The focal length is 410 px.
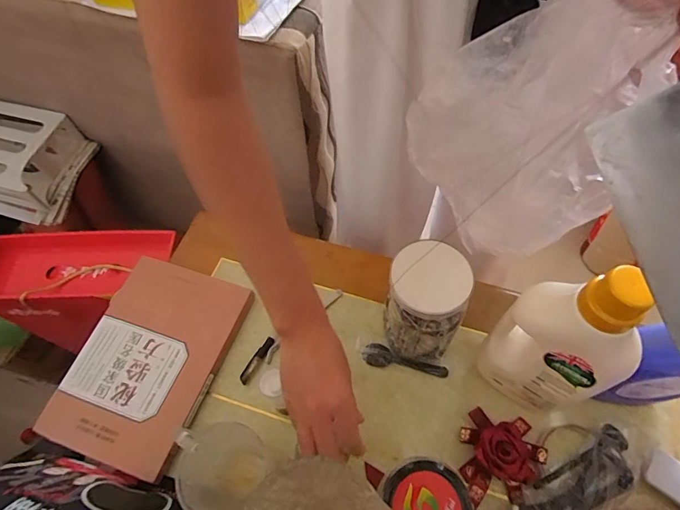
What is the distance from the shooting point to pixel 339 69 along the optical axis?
1.495 feet

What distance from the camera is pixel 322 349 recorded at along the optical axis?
0.350 m

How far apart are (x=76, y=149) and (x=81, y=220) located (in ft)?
0.540

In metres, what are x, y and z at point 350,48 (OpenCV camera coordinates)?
(0.012, -0.217, 0.431)

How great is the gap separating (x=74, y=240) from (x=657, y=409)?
866 millimetres

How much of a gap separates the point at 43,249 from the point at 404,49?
64.1 cm

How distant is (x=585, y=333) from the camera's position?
323 millimetres

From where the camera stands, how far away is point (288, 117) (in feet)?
1.978

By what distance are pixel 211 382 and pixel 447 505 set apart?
11.87 inches

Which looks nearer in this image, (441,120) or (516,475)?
(441,120)

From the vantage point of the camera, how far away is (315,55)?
1.886 feet

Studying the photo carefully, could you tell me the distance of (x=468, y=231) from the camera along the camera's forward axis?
0.396 m

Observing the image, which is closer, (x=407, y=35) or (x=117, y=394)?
(x=407, y=35)

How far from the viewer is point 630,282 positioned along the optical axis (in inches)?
10.96

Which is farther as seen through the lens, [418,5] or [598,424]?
[598,424]

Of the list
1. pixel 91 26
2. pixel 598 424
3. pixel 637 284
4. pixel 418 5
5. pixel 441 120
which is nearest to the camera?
pixel 637 284

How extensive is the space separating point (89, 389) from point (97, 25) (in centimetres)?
52.1

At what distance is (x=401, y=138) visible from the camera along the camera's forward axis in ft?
1.660

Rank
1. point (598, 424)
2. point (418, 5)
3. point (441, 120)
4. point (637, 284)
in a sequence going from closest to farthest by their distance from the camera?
point (637, 284) < point (441, 120) < point (418, 5) < point (598, 424)

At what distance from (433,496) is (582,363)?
0.167 metres

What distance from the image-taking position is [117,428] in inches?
18.45

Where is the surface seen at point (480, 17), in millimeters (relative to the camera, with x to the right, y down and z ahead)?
(129, -216, 369)

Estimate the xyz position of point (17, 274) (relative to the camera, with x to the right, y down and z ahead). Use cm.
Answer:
(-51.0, 3.0, 66.9)
